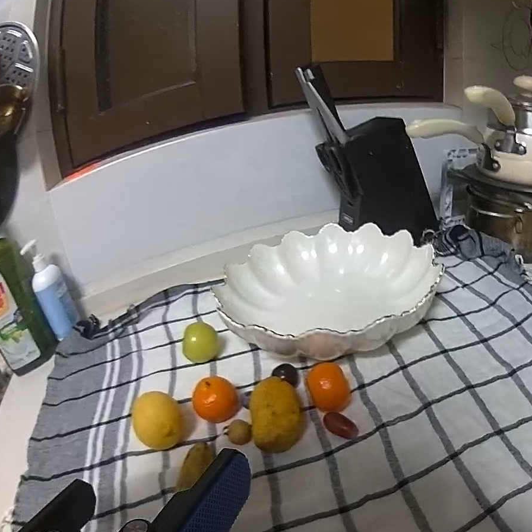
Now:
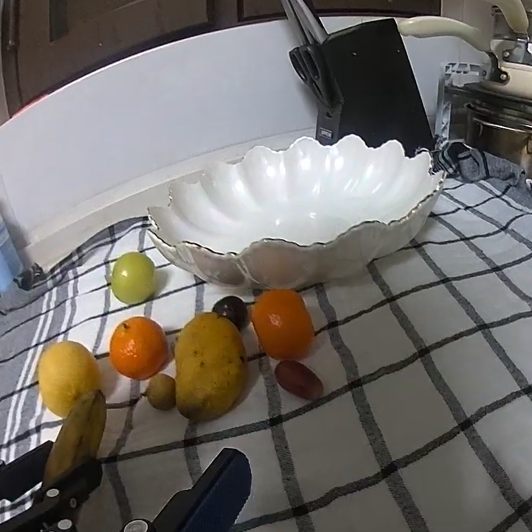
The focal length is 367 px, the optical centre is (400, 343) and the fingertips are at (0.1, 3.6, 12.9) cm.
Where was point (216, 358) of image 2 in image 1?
[284, 409]
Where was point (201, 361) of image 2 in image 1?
[272, 411]
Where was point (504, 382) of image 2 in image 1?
[482, 426]
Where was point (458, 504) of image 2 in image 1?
[448, 506]
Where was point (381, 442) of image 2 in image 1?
[397, 465]
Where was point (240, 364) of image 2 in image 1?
[300, 414]
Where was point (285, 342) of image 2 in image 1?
[331, 399]
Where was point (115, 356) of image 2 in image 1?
[198, 404]
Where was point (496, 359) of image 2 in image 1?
[478, 410]
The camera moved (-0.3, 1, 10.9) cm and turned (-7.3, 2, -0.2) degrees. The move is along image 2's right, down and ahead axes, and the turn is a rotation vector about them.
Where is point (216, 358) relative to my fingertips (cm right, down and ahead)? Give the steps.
Same point in image 1: (284, 409)
Lens distortion: too large to triangulate
Depth by eye ≈ 19.9 cm
Right of the camera ≈ -11.0 cm
Down from the camera ≈ 0.9 cm
From the fingertips = (right, down, depth) − fingertips = (-11.0, 0.9, 19.9) − (0.1, 3.6, 12.9) = (-11.1, -2.7, 7.0) cm
Between the fingers? no
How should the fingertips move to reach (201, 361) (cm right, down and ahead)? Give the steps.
Same point in image 1: (272, 411)
Lens distortion: too large to triangulate
Depth by eye ≈ 19.6 cm
Right of the camera ≈ -11.9 cm
Down from the camera ≈ 1.1 cm
From the fingertips = (right, down, depth) − fingertips = (-11.9, 1.1, 19.6) − (0.1, 3.6, 12.9) = (-12.0, -2.5, 6.7) cm
Between the fingers? no
